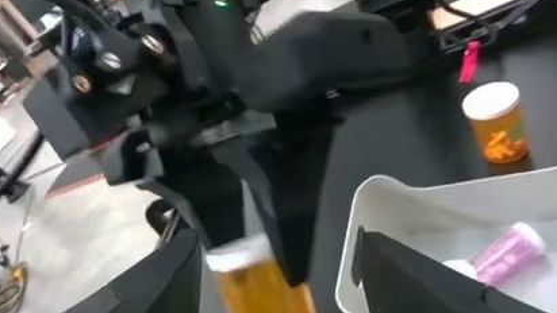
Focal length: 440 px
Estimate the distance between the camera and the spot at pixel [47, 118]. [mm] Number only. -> 168
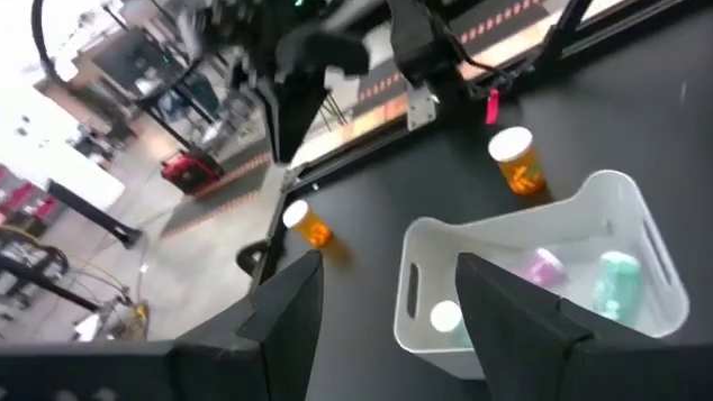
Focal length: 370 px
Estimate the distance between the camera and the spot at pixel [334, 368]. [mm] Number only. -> 414
